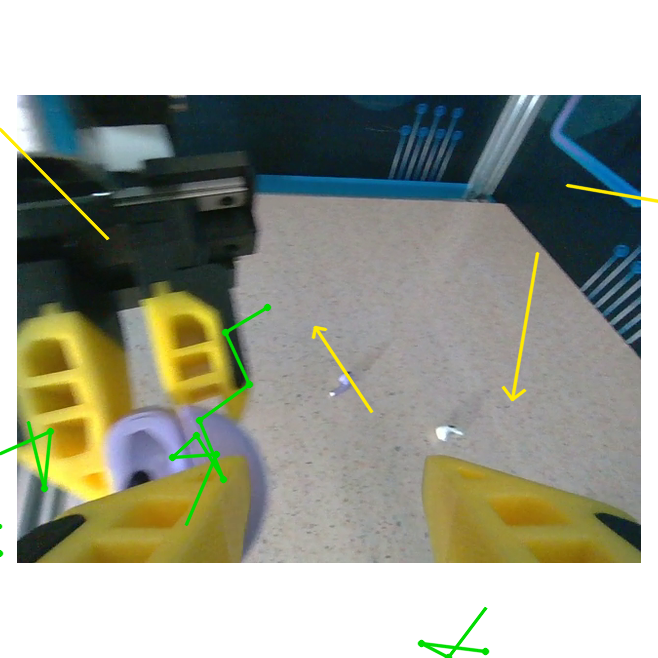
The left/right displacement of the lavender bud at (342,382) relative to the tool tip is 10mm to the right.
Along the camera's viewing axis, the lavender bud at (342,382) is 420mm out.
